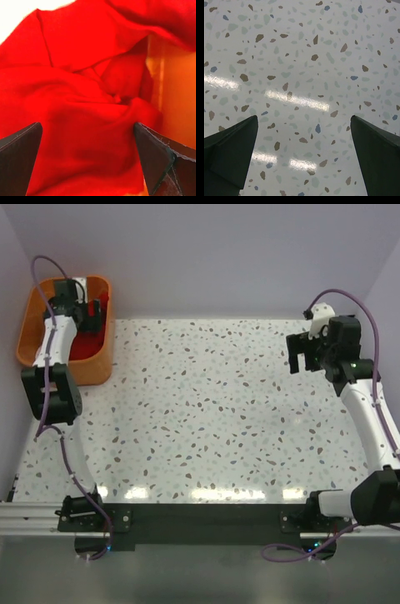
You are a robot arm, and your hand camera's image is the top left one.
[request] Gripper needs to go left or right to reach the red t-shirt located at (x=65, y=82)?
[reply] I'm going with left.
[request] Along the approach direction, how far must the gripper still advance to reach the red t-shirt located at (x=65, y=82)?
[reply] The red t-shirt located at (x=65, y=82): 0.038 m.
